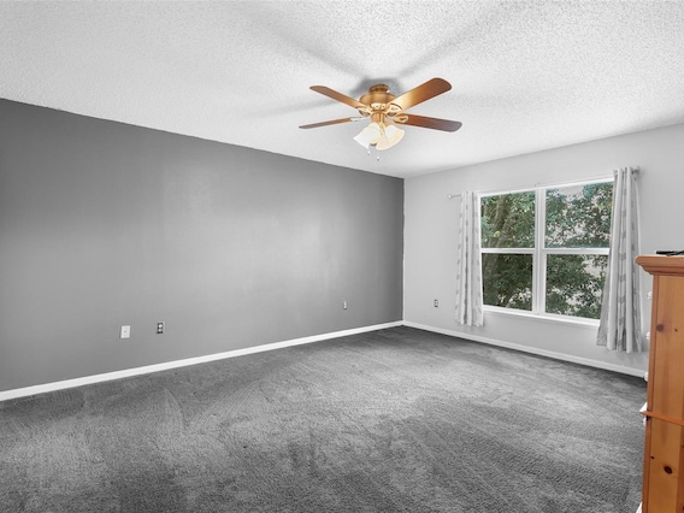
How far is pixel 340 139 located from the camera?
12.9ft

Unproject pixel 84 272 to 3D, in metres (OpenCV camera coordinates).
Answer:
(-2.28, 0.14, 3.27)

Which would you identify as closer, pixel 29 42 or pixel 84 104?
pixel 29 42

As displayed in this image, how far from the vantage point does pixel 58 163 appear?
314 centimetres

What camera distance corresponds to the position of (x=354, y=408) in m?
2.81

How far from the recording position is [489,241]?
5046mm

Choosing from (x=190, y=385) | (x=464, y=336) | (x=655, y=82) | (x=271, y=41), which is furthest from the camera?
(x=464, y=336)

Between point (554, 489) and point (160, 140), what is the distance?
13.5ft

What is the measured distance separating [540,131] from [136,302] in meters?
4.23

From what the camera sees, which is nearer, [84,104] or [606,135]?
[84,104]

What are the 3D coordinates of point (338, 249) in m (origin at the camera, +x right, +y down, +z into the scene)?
(-0.04, -0.09, 5.19)

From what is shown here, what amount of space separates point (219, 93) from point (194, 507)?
104 inches

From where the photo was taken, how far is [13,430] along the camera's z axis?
2.40 metres

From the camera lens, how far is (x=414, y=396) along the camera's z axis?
3059 millimetres

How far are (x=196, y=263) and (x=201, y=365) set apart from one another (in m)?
1.06

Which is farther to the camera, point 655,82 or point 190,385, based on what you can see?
point 190,385

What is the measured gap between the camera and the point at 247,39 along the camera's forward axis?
2071 millimetres

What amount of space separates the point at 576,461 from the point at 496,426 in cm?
49

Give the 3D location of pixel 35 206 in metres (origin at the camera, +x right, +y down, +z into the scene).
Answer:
(-2.53, -0.41, 3.04)

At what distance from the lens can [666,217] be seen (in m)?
3.46

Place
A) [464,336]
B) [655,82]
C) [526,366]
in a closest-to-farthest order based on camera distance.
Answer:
[655,82] < [526,366] < [464,336]

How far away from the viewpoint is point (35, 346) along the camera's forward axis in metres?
3.03

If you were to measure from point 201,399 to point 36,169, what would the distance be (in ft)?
7.66
